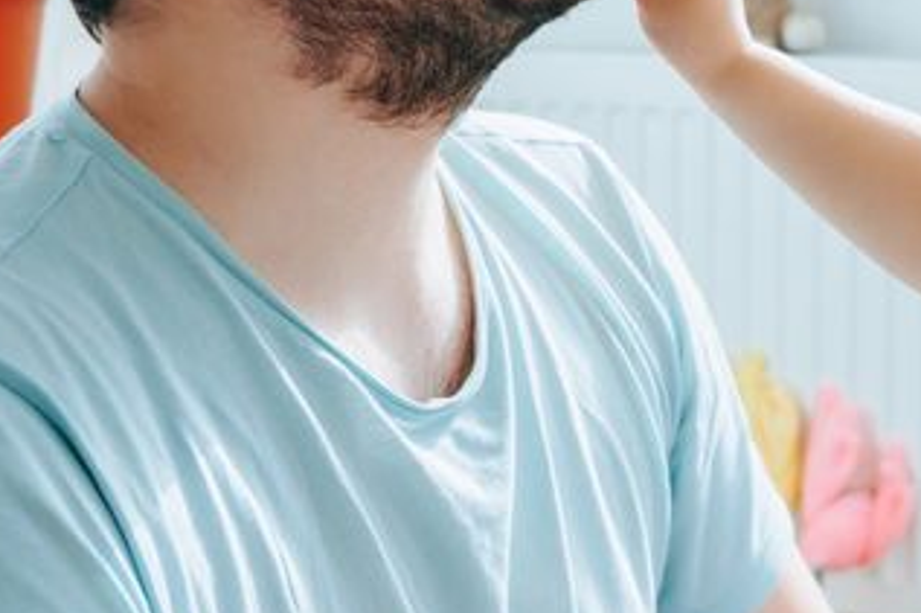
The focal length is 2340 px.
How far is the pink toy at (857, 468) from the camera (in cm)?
222.5
